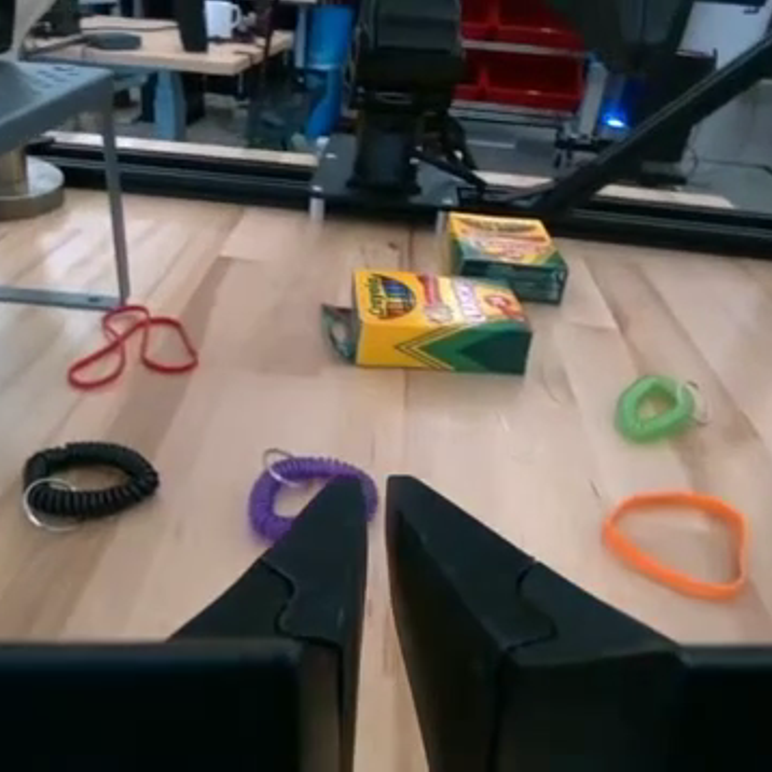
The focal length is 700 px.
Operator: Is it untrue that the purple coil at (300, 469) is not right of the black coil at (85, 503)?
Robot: yes
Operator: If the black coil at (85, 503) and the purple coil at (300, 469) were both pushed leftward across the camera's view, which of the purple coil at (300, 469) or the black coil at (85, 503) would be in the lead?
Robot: the black coil
